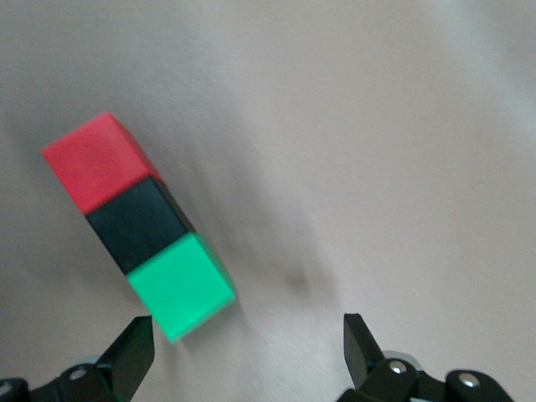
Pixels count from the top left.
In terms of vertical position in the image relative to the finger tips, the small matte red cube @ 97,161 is further up.
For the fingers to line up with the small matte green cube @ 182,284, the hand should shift 2.8cm to the left.
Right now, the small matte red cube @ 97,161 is 10.4cm from the gripper tips.
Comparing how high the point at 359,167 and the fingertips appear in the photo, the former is higher.
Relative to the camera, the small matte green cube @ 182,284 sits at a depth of 14.2cm.
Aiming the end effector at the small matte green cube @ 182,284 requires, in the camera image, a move up.
